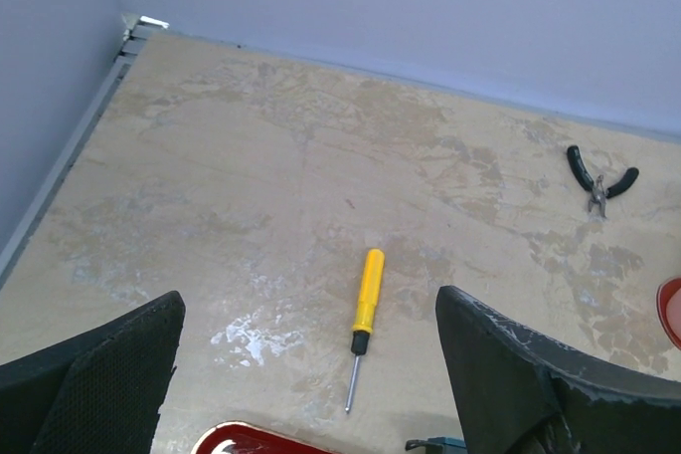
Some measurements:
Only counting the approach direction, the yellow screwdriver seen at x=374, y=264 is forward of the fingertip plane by 159 millimeters.
